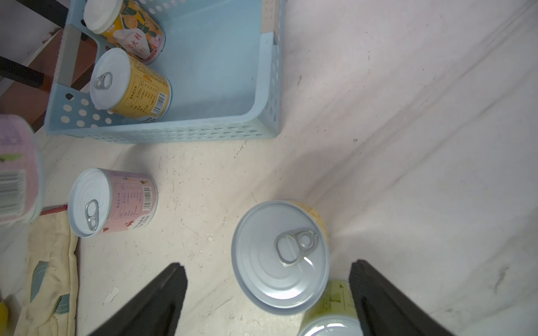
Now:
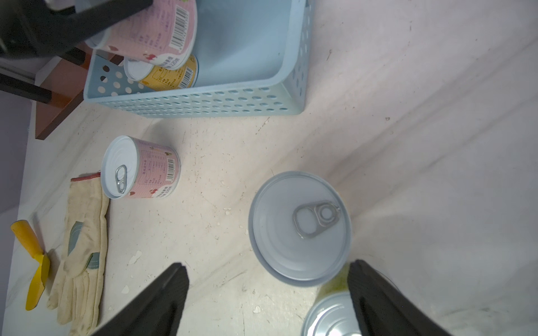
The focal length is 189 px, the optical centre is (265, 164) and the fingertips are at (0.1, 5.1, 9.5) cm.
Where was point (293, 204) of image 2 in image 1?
[274, 233]
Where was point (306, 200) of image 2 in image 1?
[286, 228]
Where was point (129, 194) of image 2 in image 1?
[102, 230]
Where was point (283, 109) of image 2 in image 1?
[259, 134]
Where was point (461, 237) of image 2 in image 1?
[425, 246]
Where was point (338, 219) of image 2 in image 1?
[316, 245]
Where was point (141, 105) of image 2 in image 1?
[111, 135]
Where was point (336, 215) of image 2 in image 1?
[314, 241]
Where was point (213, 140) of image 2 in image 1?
[191, 165]
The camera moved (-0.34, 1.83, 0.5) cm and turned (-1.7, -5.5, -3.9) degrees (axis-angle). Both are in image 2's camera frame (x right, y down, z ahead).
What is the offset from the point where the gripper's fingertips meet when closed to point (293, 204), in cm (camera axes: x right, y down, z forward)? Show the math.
In image 1: (274, 233)
Lens distortion: small
Without the rotation = (274, 233) rotated by (1.7, 5.5, 3.9) degrees = (288, 228)
Shift in y = 228 - 204 = 24 px
Pixels from centre = 228 - 164 = 64 px
Depth = (focal length * move down - pixels from centre * move ahead) / shift = (189 * 1.83 - 64 * 0.5) / 24 = (345.87 - 32) / 24 = 313.87 / 24 = 13.1 cm
Right of the camera ~ 1.9 cm
Down from the camera ~ 2.6 cm
Offset = (right, down, depth) - fingertips = (1.9, 2.6, 13.1) - (0.1, 5.1, 9.5) = (1.8, -2.5, 3.6) cm
Is that point where the fingertips would close? no
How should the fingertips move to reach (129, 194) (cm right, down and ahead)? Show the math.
In image 1: (102, 230)
Lens distortion: small, but non-square pixels can throw off triangulation
Estimated depth ~ 23.0 cm
Right of the camera ~ -16.6 cm
Down from the camera ~ 3.4 cm
Offset = (right, down, depth) - fingertips = (-16.6, 3.4, 23.0) - (0.1, 5.1, 9.5) = (-16.7, -1.7, 13.5) cm
Is that point where the fingertips would close? no
